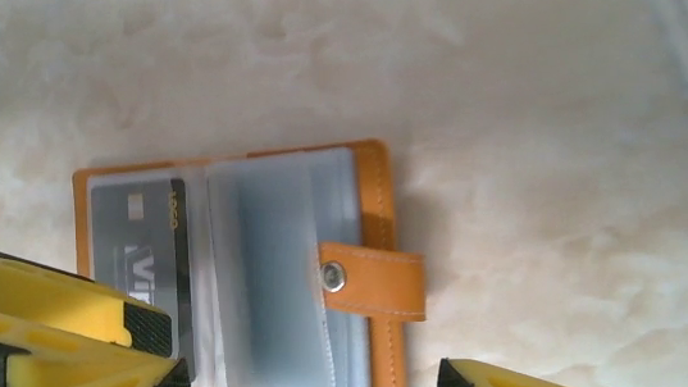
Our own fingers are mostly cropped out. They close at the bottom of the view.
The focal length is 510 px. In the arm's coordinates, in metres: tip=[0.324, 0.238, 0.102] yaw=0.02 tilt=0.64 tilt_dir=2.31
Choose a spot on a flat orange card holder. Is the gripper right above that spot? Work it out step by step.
Flat orange card holder: at (273, 304)
Where the gripper would land: (418, 307)
Offset right in the picture ≈ -0.054 m
Offset up in the picture ≈ -0.004 m
Picture right, in the arm's axes = (cos(yaw), sin(yaw)) = (cos(0.02), sin(0.02)) = (1.000, 0.020)
Picture up, in the arm's axes = (-sin(yaw), cos(yaw)) = (-0.020, 1.000)
Move = offset right · picture right + offset up · picture up = -0.054 · (1.000, 0.020) + (-0.004) · (-0.020, 1.000) = (-0.054, -0.005) m
Goal = tip + move = (0.324, 0.238) + (-0.054, -0.005) = (0.270, 0.233) m
Distance to move = √((-0.054)² + (-0.005)²) = 0.054 m
Lined up (within 0.02 m)? 0.054 ≥ 0.02, so no
